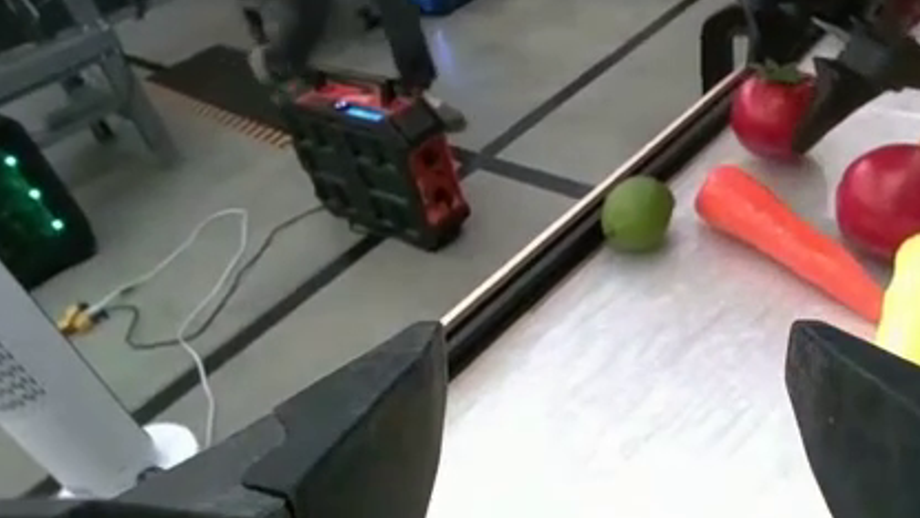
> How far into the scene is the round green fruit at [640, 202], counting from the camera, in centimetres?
I'd estimate 46.9 centimetres.
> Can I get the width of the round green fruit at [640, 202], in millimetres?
About 45 millimetres.
